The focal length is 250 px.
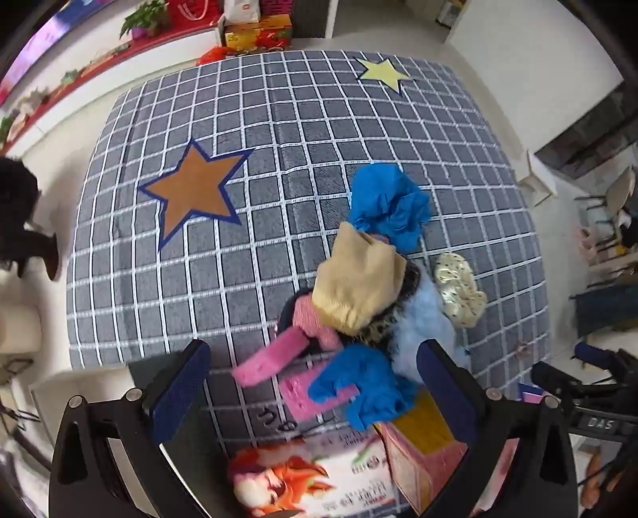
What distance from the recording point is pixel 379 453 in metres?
0.200

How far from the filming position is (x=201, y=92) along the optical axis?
0.362 metres

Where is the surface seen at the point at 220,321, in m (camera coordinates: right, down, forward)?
(-0.124, 0.068, 0.309)

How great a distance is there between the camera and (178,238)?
321 millimetres

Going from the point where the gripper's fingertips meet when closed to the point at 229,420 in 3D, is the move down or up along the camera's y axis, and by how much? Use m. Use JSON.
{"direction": "down", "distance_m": 0.168}

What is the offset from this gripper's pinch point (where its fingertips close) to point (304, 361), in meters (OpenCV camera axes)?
(-0.010, 0.073, 0.150)

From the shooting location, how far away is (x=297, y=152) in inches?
13.80

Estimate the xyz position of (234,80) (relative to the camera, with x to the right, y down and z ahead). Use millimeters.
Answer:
(-160, -388, 368)

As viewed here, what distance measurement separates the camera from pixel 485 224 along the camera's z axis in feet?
1.026

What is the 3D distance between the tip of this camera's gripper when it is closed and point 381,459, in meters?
0.193

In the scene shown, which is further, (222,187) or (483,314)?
(222,187)

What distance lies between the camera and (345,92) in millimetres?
375

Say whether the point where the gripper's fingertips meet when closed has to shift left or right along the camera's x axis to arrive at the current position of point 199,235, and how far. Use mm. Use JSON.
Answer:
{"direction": "left", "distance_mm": 163}

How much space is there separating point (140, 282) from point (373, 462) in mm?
397

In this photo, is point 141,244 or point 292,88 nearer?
point 141,244

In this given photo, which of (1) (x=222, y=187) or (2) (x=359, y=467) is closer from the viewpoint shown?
(2) (x=359, y=467)

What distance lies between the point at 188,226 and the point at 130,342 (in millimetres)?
209

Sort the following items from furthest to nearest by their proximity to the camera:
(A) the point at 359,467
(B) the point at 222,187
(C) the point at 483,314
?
(B) the point at 222,187
(C) the point at 483,314
(A) the point at 359,467

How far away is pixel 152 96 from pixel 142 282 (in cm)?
43.4

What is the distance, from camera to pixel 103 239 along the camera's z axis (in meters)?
0.310

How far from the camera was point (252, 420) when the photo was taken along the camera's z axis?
0.276 meters

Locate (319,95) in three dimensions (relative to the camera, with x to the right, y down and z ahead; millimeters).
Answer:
(11, -325, 371)

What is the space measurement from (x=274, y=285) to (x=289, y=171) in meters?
0.171

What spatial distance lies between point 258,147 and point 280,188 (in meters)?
0.087

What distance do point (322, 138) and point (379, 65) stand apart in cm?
28.4

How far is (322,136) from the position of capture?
357 mm

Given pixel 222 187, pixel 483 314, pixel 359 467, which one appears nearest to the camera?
pixel 359 467
